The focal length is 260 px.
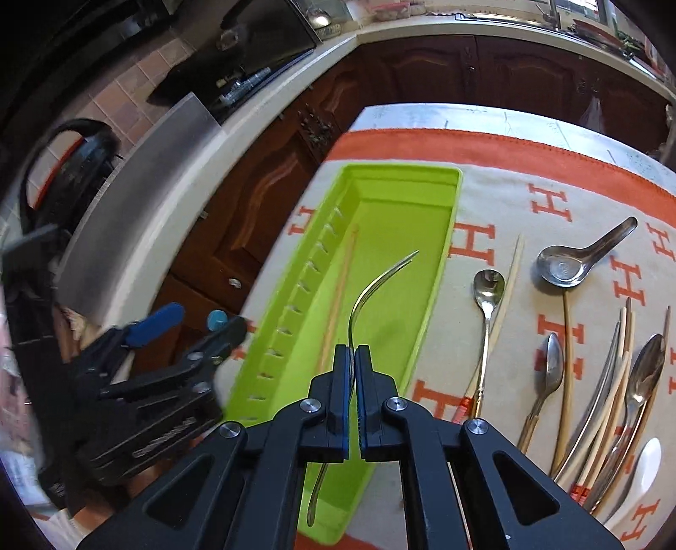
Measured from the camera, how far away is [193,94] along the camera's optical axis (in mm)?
259

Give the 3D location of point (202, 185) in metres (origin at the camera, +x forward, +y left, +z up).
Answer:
(0.281, 0.193, 0.137)

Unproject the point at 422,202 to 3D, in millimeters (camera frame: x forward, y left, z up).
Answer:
(238, -72, 87)

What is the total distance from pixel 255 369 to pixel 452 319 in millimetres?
159

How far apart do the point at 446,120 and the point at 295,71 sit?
337mm

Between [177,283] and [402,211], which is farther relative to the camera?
[177,283]

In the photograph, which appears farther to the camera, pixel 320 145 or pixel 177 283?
pixel 320 145

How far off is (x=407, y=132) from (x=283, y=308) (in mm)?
290

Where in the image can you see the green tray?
(447, 236)

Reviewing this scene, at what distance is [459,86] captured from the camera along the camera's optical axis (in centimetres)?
56.5

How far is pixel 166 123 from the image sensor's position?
0.241 m

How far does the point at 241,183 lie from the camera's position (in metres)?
0.361

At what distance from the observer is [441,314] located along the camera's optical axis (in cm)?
19.4

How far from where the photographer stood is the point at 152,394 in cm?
8.7

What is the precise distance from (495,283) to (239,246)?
0.370 m

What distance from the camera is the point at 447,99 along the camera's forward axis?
0.625m

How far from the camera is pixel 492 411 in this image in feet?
0.490
